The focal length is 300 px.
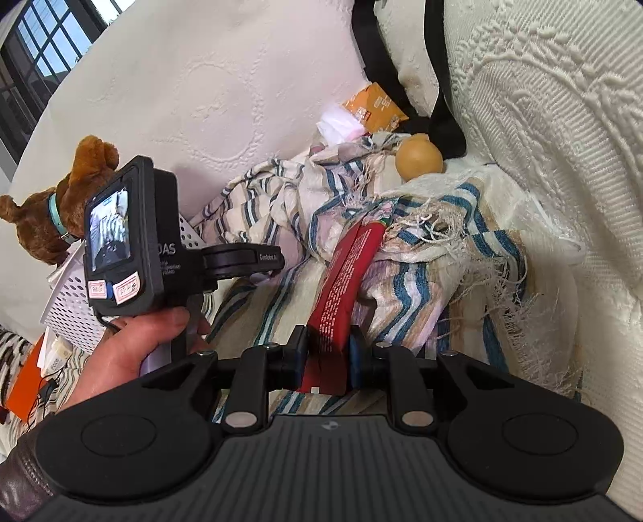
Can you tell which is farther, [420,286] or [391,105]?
[391,105]

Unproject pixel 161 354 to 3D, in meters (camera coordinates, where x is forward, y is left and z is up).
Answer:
(0.166, 0.110, -0.059)

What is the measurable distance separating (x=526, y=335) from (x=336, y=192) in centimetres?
20.6

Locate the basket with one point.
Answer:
(72, 312)

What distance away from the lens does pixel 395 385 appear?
0.07 meters

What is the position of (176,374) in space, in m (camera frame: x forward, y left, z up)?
(0.074, 0.045, -0.032)

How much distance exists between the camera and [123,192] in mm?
148

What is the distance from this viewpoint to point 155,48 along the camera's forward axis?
0.35 metres

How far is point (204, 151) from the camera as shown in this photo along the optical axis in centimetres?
45.2

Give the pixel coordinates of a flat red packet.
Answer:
(346, 268)

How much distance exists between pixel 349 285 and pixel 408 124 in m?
0.31

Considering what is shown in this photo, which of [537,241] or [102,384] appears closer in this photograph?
[537,241]

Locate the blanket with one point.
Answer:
[401, 282]

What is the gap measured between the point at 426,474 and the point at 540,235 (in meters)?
0.12

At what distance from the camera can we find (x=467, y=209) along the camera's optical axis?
150 mm

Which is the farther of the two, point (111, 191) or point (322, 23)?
point (322, 23)

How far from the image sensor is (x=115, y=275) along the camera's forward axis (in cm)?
15.4

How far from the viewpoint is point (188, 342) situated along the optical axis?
19.4 cm

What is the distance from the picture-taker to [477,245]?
13.7cm

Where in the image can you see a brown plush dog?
(64,204)

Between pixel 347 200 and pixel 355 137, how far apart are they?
0.16 metres
